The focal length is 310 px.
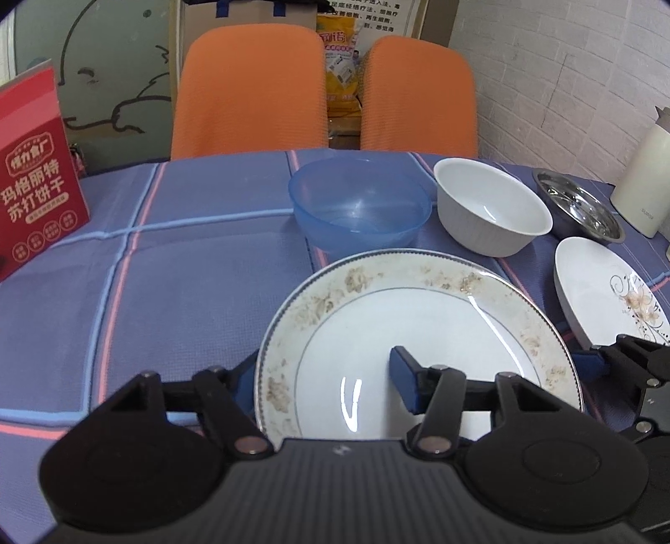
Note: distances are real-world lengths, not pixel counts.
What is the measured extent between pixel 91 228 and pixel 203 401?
23.6 centimetres

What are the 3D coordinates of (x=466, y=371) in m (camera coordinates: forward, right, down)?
(0.163, 0.069, 0.053)

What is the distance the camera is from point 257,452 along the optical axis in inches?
2.26

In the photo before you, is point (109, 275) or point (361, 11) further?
point (361, 11)

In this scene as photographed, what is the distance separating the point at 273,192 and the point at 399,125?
604 millimetres

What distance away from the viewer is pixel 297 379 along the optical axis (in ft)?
0.45

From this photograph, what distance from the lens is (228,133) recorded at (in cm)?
62.3

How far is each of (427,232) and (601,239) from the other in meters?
0.20

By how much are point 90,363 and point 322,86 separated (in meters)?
0.68

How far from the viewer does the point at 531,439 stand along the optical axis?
0.06 metres

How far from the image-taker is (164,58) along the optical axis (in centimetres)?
79.3

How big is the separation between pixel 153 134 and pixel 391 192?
1.24 metres

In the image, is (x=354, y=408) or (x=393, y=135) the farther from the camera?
(x=393, y=135)

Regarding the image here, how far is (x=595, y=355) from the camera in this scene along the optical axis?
14.1 cm

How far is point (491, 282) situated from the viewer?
18.7 cm

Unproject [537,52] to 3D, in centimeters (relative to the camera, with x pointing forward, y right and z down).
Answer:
(60.1, 56.4, -66.8)

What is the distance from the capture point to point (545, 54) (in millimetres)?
577

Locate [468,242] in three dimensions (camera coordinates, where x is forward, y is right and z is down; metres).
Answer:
(0.233, 0.098, -0.029)

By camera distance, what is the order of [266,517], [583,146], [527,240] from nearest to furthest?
[266,517]
[527,240]
[583,146]

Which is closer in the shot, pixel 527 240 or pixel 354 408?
pixel 354 408

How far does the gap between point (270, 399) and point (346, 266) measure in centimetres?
8.6

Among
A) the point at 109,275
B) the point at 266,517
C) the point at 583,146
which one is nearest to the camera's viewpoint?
the point at 266,517

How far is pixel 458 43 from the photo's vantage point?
3.002 ft
